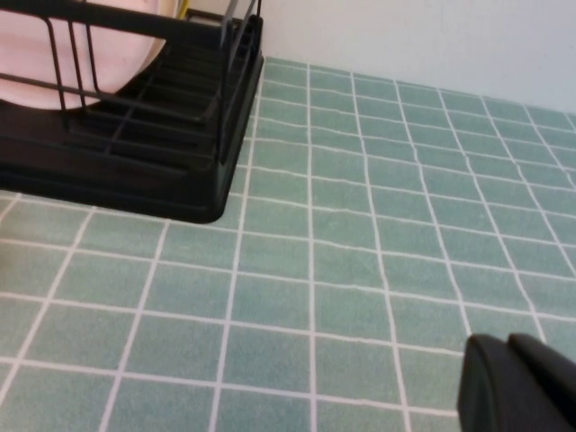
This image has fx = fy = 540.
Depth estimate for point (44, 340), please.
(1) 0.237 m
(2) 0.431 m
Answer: (1) 0.237 m
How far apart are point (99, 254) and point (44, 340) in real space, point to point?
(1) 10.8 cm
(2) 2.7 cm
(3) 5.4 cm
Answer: (3) 5.4 cm
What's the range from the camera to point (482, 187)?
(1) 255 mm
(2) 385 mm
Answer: (2) 385 mm
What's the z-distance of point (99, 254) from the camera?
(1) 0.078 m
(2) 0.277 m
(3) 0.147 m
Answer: (2) 0.277 m
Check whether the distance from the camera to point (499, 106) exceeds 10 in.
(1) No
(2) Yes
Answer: (2) Yes
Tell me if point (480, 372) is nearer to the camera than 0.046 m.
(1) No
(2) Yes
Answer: (1) No
